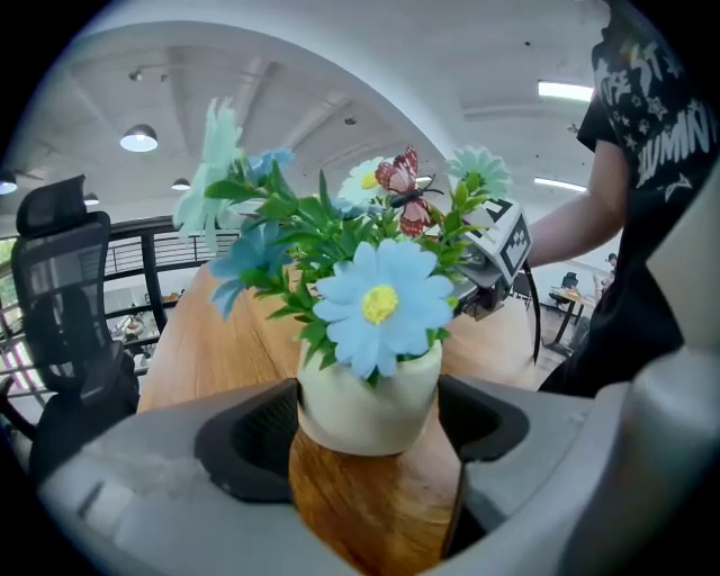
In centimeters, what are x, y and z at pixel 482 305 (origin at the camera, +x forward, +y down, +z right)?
(18.3, 1.7, 14.5)

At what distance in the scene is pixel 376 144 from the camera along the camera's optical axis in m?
3.50

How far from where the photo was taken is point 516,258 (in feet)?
0.49

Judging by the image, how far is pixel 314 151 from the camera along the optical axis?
3.91m

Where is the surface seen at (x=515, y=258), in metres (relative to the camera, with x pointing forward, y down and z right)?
(0.149, -0.037, 0.169)

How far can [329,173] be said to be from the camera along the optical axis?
5.17 m

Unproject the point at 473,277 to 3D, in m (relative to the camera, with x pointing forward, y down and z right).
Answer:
(0.164, -0.015, 0.118)

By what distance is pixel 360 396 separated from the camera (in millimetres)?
82

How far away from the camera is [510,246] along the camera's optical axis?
0.460 ft

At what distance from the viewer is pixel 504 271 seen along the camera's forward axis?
147 millimetres

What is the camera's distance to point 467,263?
0.17 metres

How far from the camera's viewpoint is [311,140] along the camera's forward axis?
339.6 cm
